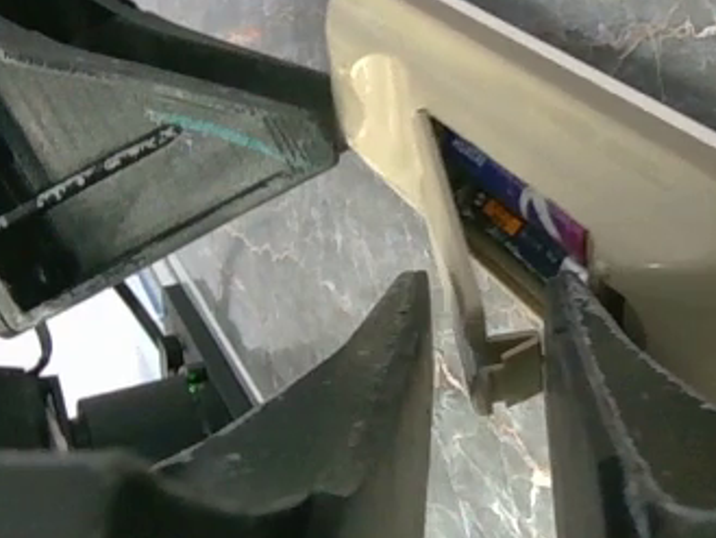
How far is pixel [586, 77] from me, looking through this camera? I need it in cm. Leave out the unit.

14.5

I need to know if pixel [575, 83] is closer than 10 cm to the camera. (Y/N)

N

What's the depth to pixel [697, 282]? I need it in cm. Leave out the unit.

12.1

